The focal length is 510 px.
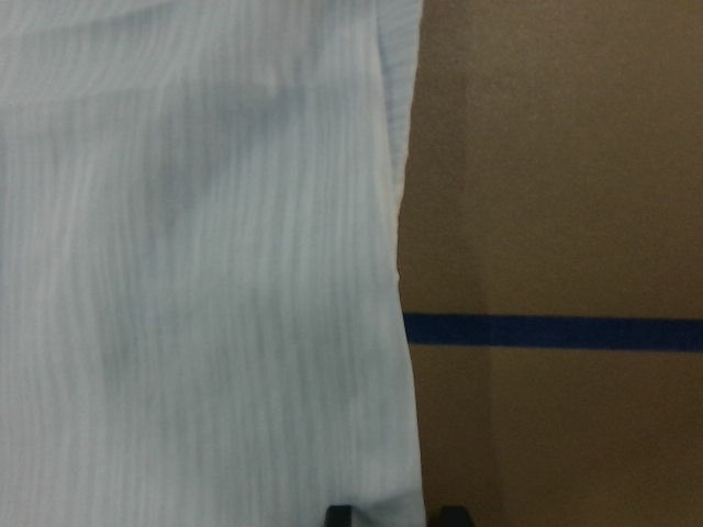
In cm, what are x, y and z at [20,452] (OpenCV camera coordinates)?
(-10.3, 5.9, 15.7)

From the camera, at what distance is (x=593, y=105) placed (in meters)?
0.154

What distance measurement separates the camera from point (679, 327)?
151mm

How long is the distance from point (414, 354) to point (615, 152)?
86mm

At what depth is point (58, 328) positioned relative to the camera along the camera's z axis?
15.6cm

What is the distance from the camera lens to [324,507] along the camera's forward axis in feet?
0.484

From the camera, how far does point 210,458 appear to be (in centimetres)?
15.0

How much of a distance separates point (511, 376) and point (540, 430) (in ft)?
0.061

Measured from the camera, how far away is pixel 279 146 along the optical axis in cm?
15.1

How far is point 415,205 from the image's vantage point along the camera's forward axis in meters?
0.157

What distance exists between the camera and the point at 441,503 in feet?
0.509

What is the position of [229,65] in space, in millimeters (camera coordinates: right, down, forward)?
(-37, -60, 154)

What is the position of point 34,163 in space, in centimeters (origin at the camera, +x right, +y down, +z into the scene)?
(-10.2, -3.2, 16.2)

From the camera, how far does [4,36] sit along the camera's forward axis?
16.7cm

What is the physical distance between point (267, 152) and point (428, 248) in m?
0.057

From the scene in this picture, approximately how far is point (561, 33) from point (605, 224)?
60 mm

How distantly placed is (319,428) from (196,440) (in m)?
0.037
